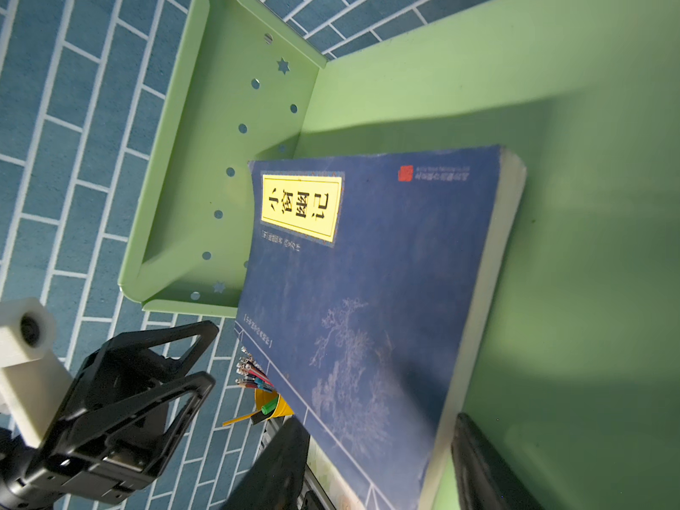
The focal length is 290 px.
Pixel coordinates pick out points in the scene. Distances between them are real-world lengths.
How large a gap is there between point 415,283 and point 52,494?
0.243 meters

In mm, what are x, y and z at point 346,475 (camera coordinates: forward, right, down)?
(114, 3, 84)

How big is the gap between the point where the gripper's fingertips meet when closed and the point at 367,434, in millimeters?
22

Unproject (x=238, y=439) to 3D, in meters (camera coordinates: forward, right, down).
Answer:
(0.681, -0.231, 0.400)

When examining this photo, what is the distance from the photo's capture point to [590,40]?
3.36 inches

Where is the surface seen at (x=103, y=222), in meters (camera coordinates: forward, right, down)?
(0.481, -0.352, -0.044)

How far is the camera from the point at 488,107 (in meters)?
0.110

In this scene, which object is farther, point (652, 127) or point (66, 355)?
point (66, 355)

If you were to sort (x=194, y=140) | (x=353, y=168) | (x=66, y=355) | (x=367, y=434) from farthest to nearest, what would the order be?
1. (x=66, y=355)
2. (x=194, y=140)
3. (x=353, y=168)
4. (x=367, y=434)

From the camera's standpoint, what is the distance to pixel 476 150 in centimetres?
8.9

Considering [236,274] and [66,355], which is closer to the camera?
[236,274]

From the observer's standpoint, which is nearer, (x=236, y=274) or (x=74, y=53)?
(x=236, y=274)

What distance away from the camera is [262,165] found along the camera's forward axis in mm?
217

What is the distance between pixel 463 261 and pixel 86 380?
0.274 metres

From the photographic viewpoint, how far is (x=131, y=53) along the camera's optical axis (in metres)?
0.463

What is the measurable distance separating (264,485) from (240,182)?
7.74 inches

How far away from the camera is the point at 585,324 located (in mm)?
71

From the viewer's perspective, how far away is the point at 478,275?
8.4 cm

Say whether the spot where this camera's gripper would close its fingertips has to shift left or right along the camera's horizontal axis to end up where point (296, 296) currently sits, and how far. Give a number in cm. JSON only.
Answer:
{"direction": "left", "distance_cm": 3.4}

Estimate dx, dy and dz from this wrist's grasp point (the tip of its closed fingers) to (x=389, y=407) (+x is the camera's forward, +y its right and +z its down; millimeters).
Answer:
(12, 9, -1)

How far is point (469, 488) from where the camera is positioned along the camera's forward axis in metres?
0.068

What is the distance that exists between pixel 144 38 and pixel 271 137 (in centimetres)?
39.1

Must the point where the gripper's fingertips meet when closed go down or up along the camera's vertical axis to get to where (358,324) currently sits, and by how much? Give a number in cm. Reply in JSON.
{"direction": "up", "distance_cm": 2.5}

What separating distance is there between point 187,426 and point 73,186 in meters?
0.412

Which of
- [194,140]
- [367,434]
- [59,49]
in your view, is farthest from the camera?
[59,49]

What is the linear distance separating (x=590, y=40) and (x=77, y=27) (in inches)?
22.95

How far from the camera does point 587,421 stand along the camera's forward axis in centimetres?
6.7
